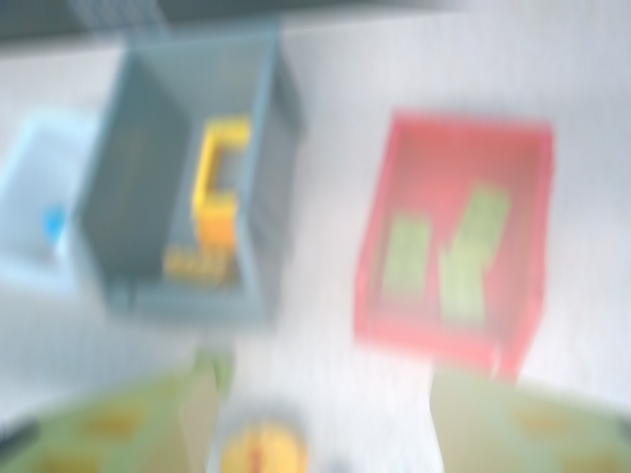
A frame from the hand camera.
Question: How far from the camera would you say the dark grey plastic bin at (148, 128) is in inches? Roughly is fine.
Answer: 15

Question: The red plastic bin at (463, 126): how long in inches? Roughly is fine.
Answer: 7

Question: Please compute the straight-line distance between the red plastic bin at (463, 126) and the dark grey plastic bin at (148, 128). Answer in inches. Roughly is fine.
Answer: 11

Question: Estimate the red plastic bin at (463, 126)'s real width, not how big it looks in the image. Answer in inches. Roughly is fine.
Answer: 5

